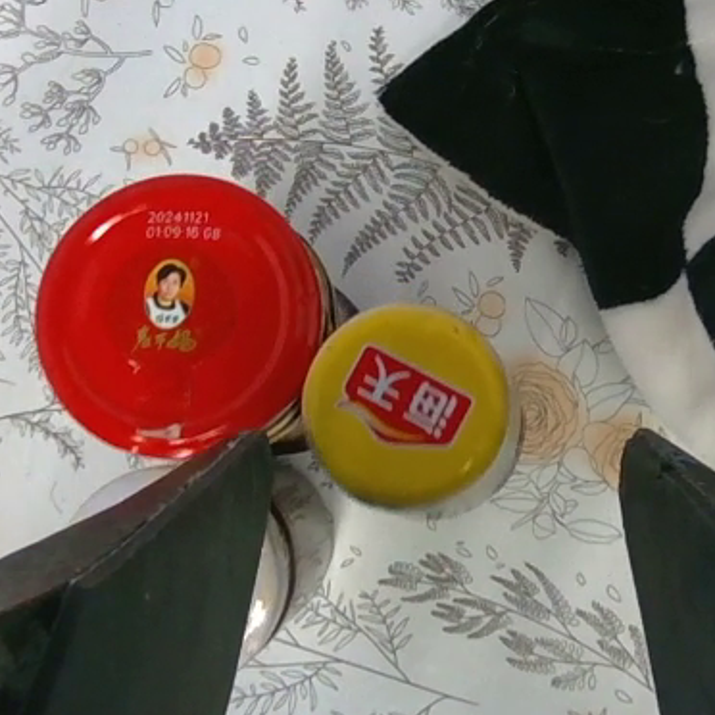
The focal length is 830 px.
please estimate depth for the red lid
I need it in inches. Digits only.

7.3

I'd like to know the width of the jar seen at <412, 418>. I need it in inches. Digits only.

1.3

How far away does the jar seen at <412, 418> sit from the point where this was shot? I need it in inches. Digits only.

5.0

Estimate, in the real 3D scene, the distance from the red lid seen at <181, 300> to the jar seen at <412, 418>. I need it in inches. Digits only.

3.2

